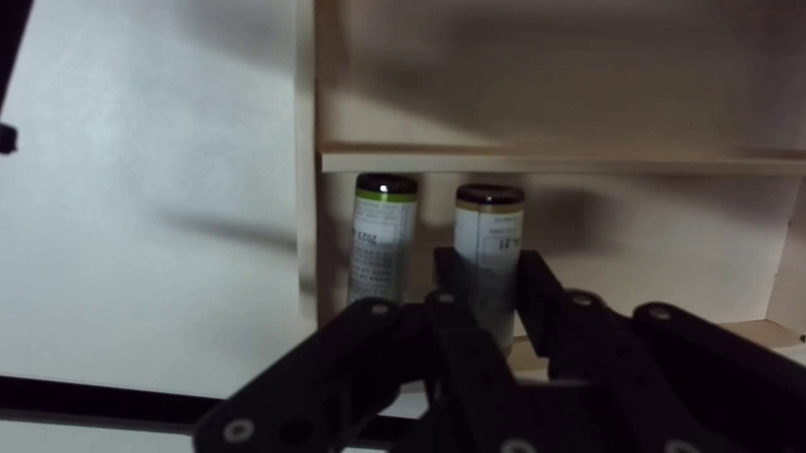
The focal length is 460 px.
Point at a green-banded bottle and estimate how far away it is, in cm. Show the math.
Position in the image: (381, 246)
Edges: (352, 237), (411, 241)
Apparent span = sqrt((411 - 352)^2 + (241 - 237)^2) = 59 px
Physical span: about 2.1 cm
Distance from the camera = focal length * physical span / apparent span = 460 * 2.1 / 59 = 16.4 cm
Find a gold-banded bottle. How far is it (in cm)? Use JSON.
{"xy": [490, 251], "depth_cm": 15.1}
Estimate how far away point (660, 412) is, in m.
0.078
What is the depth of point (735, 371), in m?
0.101
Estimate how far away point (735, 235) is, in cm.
23.5
